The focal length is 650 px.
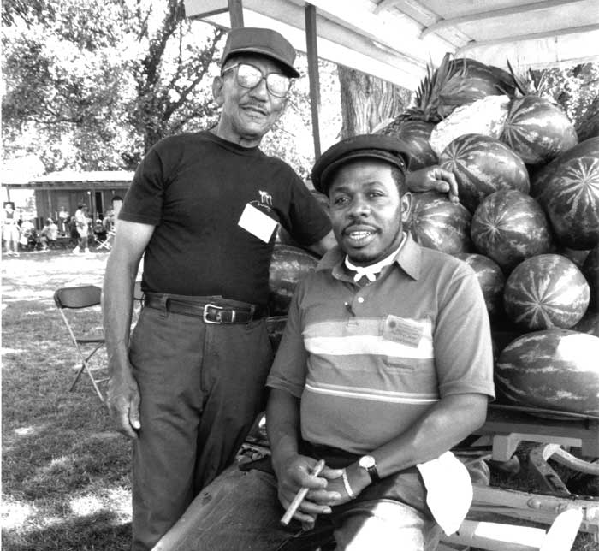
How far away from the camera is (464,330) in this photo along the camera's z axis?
2223 millimetres

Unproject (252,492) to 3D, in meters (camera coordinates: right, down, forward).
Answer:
(-0.19, 0.86, 2.58)

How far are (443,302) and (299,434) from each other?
0.78 m

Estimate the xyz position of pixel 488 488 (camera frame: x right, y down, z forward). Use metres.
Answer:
(0.78, 0.88, 2.70)

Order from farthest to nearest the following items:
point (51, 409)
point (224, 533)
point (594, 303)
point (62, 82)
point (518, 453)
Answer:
point (62, 82) > point (51, 409) > point (518, 453) > point (594, 303) > point (224, 533)

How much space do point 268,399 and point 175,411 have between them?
40 cm

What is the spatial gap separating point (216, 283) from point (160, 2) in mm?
18988

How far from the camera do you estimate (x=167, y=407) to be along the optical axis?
2.73m

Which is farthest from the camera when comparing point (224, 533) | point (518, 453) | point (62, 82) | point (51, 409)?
point (62, 82)

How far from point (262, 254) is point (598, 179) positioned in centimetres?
162

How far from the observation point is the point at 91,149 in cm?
2164

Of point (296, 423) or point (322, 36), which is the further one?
point (322, 36)

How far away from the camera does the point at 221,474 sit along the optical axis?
2.83 m

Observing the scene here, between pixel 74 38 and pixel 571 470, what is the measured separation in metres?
17.2

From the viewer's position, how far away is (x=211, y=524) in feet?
8.16

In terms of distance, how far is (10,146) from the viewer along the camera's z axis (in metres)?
25.6

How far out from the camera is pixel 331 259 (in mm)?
2625

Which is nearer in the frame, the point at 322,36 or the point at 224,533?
the point at 224,533

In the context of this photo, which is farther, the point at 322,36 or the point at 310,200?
the point at 322,36

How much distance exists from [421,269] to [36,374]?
6.61 meters

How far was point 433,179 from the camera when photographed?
3229 millimetres

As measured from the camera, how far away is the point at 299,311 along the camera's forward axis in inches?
103

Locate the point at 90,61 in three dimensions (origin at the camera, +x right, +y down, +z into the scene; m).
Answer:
(-5.76, -5.90, 17.94)
